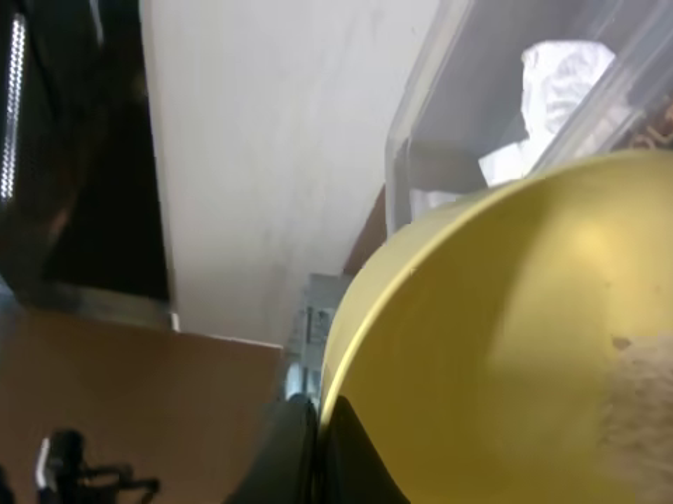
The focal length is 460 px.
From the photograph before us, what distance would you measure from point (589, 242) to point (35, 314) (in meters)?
1.284

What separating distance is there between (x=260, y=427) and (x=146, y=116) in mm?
761

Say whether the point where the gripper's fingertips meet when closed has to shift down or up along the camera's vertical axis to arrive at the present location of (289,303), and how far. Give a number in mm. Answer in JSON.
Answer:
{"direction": "down", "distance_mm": 89}

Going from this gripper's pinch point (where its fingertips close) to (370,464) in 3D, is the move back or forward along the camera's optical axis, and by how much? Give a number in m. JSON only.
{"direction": "back", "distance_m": 0.030}

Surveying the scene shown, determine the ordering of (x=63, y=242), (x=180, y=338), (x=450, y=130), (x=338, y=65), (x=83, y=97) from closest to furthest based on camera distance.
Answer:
(x=450, y=130) < (x=338, y=65) < (x=83, y=97) < (x=63, y=242) < (x=180, y=338)

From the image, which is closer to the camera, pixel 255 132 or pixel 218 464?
pixel 255 132

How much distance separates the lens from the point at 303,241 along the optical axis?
35.53 inches

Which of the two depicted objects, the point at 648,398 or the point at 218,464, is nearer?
the point at 648,398

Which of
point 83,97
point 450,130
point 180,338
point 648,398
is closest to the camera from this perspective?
point 648,398

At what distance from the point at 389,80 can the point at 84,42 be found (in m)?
0.404

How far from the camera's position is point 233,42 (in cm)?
57.2

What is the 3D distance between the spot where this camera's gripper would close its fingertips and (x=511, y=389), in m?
0.062

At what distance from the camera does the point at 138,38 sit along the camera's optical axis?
1.867 feet

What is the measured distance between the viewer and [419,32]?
561 millimetres

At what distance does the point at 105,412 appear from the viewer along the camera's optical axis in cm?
100.8

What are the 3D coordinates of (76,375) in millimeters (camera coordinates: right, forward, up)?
(-611, 1038, -292)

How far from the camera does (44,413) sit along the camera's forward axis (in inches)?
38.32

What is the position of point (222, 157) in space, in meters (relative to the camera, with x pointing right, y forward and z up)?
(-0.185, 0.728, 0.153)

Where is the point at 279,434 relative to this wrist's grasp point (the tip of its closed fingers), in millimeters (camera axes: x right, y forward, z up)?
(-5, -21, 5)

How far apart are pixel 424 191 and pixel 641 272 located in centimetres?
21.6

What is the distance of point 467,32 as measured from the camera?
0.955 feet

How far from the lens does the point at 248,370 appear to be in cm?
117.4

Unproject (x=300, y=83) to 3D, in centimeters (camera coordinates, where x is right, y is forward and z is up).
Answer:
(-4.9, 62.0, 23.1)

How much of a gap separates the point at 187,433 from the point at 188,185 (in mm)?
595

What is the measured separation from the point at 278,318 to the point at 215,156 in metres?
0.535

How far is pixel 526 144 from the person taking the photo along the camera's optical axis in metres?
0.240

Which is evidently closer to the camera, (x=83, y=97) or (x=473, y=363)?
(x=473, y=363)
